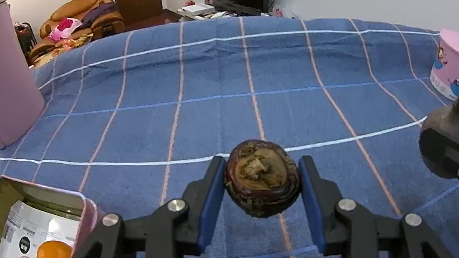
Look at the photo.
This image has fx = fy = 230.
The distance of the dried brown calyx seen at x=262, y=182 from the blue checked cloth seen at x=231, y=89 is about 18.7cm.
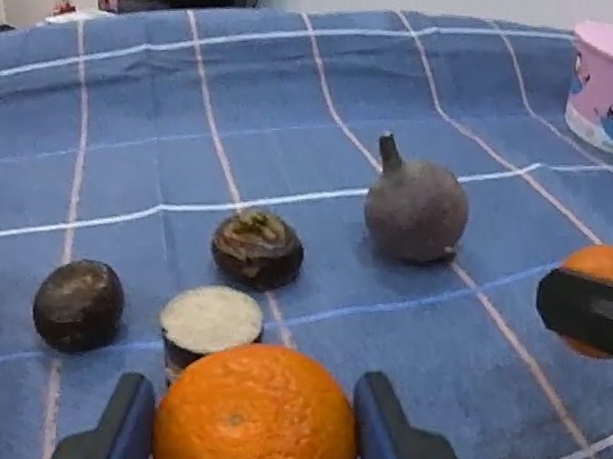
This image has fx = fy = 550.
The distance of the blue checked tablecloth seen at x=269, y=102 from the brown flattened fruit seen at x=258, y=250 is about 19.4cm.
